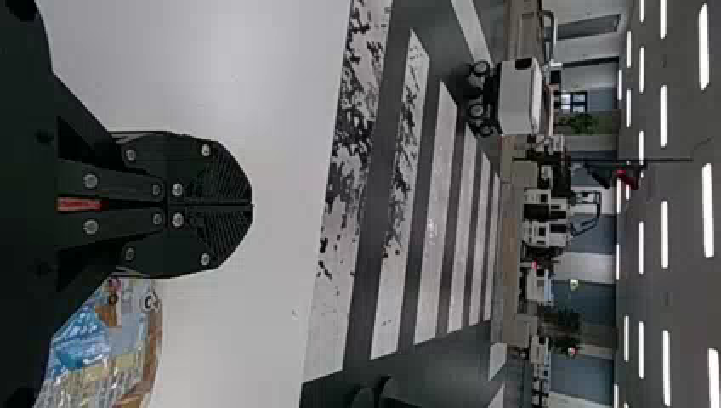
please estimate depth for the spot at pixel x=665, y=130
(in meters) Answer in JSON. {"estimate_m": 6.82}
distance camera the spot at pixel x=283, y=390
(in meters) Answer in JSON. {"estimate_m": 0.41}
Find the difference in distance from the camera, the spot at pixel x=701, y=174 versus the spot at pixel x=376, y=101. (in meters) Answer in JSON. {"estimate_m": 2.90}
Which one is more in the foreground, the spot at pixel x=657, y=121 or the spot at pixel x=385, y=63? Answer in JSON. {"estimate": "spot at pixel x=385, y=63"}
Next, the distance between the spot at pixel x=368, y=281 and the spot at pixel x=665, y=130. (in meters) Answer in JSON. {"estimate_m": 7.48}
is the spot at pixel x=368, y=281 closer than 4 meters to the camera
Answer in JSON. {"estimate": true}
